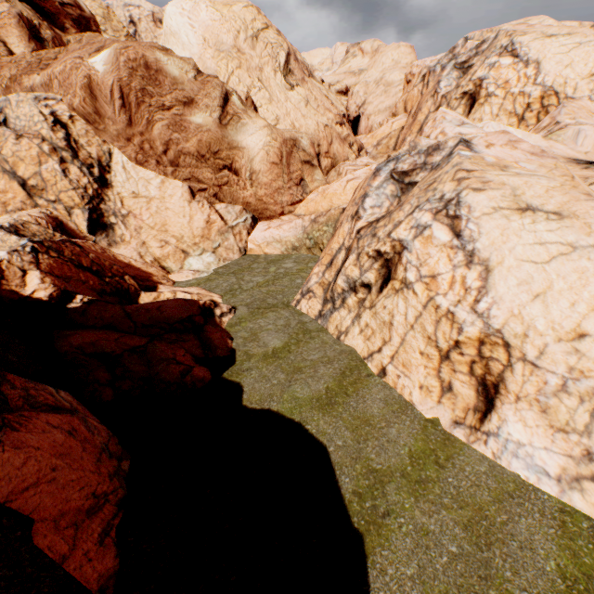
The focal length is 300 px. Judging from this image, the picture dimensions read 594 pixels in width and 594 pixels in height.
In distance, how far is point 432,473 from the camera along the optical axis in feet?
23.3

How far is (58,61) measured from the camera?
810 inches

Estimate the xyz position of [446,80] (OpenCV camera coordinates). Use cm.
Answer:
(1521, -2199, 3014)

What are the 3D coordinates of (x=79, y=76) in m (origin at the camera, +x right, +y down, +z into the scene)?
(-13.99, -14.17, 19.09)

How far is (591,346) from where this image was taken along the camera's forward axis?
6707 millimetres

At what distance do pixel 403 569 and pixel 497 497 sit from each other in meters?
2.70

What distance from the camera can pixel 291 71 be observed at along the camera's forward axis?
2750 cm

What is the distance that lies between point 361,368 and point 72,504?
8245 millimetres

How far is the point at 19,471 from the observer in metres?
4.62

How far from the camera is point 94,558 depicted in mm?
4672

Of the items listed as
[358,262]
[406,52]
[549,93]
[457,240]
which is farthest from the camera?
[406,52]

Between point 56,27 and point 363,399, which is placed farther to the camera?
point 56,27

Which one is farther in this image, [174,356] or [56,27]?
[56,27]

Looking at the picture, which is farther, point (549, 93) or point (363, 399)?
point (549, 93)

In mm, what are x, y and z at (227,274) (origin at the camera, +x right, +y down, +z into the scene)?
(-4547, -1495, 19531)

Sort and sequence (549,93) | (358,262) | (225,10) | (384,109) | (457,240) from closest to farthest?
(457,240), (358,262), (549,93), (225,10), (384,109)

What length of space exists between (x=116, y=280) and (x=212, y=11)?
2785cm

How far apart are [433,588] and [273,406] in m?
5.33

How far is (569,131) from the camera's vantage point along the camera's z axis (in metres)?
17.4

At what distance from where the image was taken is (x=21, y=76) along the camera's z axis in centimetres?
2098

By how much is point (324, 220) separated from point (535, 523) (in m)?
17.7

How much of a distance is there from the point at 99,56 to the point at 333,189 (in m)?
17.6

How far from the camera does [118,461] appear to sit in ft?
22.3
